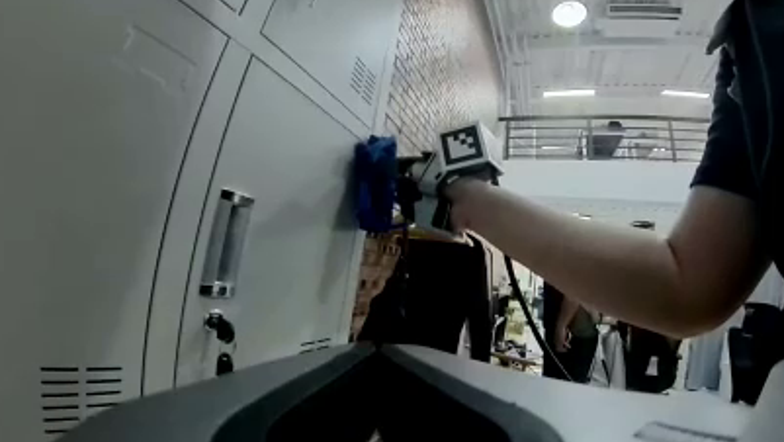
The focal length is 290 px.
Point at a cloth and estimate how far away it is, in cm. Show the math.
Pixel: (374, 184)
Endpoints: (374, 135), (374, 233)
Size in the image = 233 − 135 = 98 px
Real size ≈ 16.1 cm
Depth = focal length × real size ÷ size in the image = 290 × 16.1 ÷ 98 = 47.6 cm
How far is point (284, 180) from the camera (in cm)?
33.7
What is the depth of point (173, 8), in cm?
20.2
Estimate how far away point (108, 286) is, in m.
0.176
